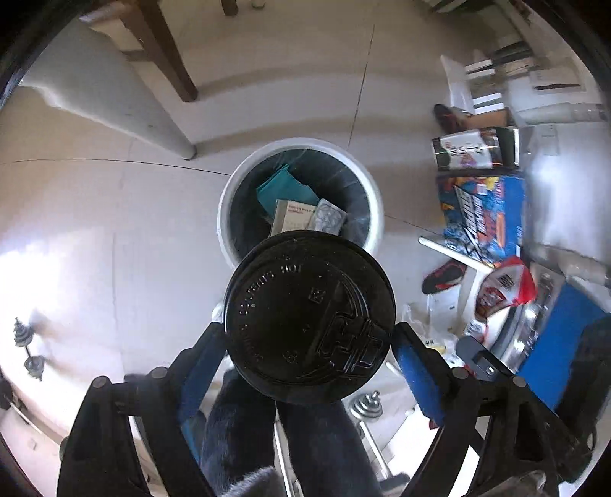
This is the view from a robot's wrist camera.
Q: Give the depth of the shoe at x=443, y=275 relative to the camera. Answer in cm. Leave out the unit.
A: 75
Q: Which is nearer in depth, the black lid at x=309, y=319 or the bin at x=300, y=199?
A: black lid
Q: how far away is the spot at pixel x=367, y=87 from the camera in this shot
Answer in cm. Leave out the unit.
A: 55
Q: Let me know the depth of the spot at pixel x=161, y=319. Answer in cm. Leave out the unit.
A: 58
